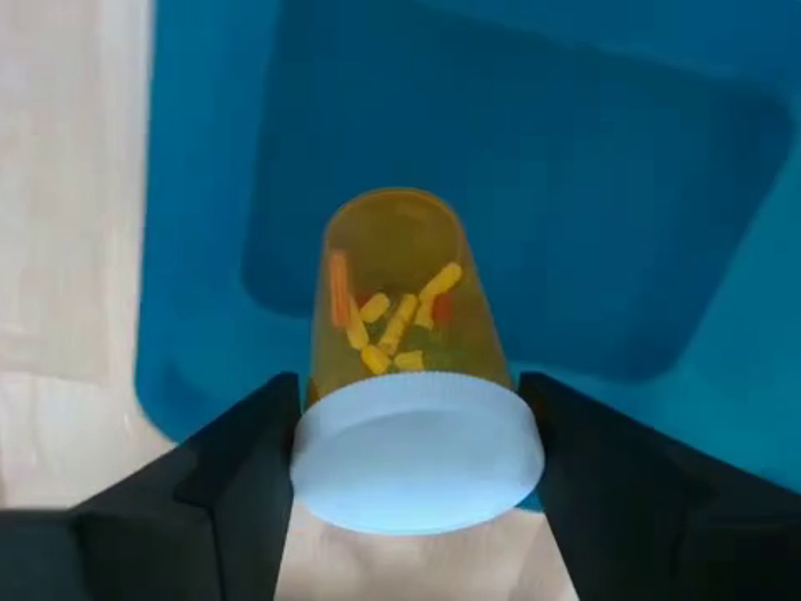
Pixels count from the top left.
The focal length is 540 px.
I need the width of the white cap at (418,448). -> 4.0 centimeters.
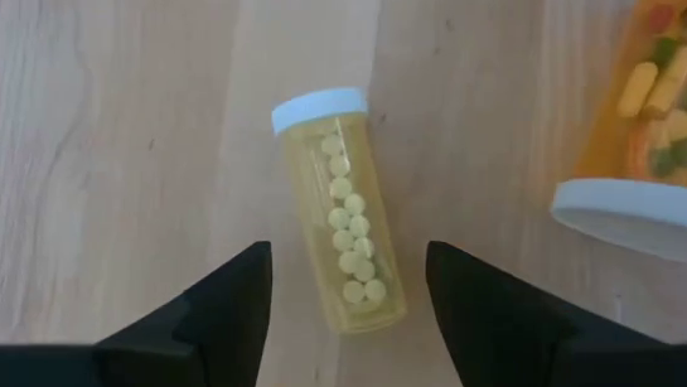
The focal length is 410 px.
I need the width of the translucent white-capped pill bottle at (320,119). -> 2.4 centimeters.
